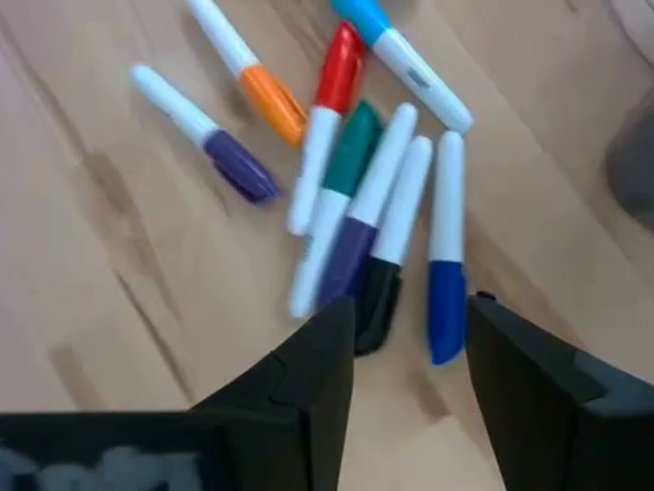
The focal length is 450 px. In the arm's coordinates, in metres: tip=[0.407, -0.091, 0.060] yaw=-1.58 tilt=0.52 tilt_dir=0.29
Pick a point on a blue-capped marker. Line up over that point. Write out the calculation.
Blue-capped marker: at (446, 280)
Going straight down, the gripper lands at: (428, 312)
Offset right in the image ≈ 0.007 m
Offset up in the image ≈ 0.011 m
Image right, in the arm's axes = (cos(yaw), sin(yaw)) = (cos(-1.58), sin(-1.58)) = (-0.009, -1.000)
Image up, in the arm's axes = (-sin(yaw), cos(yaw)) = (1.000, -0.009)
Move = offset right × image right + offset up × image up = 0.007 × (-0.009, -1.000) + 0.011 × (1.000, -0.009) = (0.011, -0.007) m
New position = tip + move = (0.407, -0.091) + (0.011, -0.007) = (0.418, -0.098) m
Distance to move = √(0.011² + (-0.007)²) = 0.013 m
Lined up before moving (within 0.02 m)? 0.013 < 0.02, so yes
